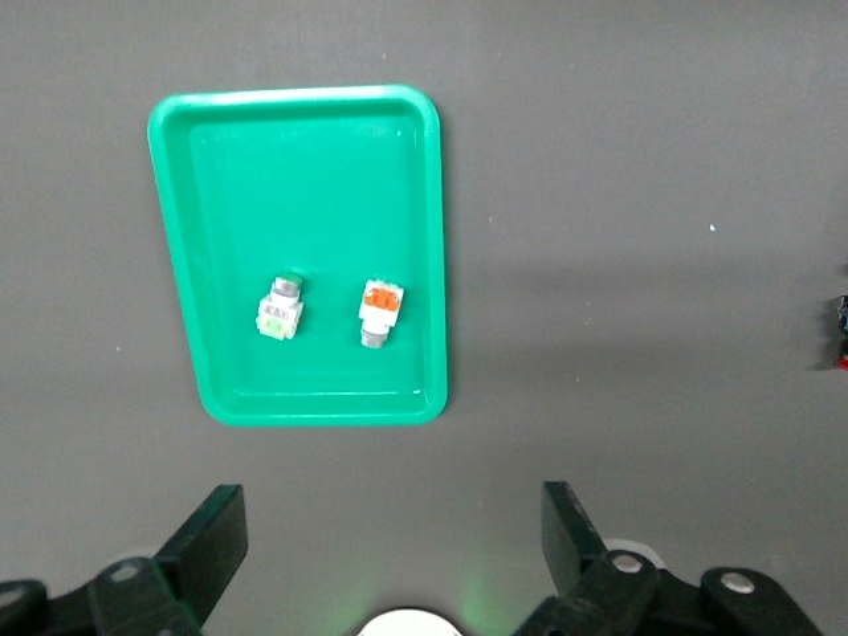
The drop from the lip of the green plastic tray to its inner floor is 0.028 meters.
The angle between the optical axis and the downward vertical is 19°.
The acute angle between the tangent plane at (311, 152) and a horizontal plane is 0°.
